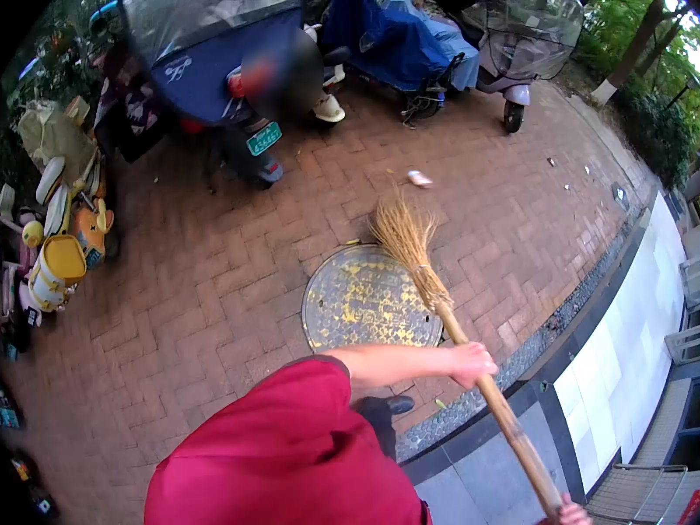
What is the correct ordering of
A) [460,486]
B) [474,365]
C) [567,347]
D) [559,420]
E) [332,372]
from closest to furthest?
[332,372], [474,365], [460,486], [559,420], [567,347]

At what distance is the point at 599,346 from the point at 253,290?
7.496 ft

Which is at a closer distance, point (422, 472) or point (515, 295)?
point (422, 472)

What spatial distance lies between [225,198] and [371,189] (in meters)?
0.842

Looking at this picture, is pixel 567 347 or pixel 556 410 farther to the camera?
pixel 567 347

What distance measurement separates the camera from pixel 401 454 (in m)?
1.050

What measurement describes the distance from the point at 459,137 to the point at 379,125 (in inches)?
23.86

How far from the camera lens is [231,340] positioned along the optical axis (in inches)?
45.92

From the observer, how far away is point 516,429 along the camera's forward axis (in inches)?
11.91

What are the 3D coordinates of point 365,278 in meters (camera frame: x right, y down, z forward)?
(0.080, 0.079, 1.351)

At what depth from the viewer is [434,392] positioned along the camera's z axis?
117.9cm

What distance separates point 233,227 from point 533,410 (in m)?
1.959

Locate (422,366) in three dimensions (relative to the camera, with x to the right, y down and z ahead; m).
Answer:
(0.114, 0.168, 0.399)

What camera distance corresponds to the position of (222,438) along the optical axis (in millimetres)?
127

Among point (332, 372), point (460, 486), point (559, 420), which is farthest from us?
point (559, 420)

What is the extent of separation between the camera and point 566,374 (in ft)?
3.670

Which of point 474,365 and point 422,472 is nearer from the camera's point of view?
point 474,365

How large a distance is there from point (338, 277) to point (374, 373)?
98.3cm

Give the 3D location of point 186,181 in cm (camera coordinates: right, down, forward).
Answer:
(-99.6, -48.4, 136.4)

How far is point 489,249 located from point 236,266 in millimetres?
1435

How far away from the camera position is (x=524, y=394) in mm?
1119

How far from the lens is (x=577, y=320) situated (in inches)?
53.53

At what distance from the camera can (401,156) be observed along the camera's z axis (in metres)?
1.629
